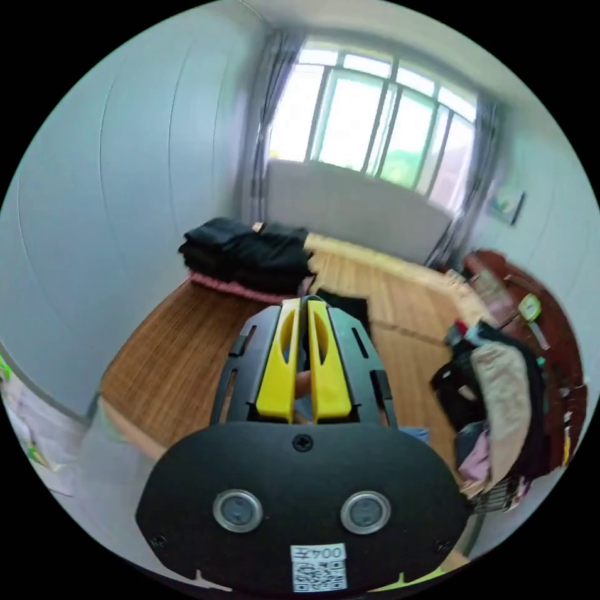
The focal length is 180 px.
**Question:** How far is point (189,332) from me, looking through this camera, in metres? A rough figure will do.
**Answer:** 0.73 metres

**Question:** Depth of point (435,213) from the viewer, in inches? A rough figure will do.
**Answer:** 84 inches

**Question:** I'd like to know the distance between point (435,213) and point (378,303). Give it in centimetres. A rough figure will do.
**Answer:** 232 centimetres

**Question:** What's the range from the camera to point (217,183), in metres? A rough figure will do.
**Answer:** 1.88 metres

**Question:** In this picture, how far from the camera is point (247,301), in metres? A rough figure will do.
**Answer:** 0.96 metres

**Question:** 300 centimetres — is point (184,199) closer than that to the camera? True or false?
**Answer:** true

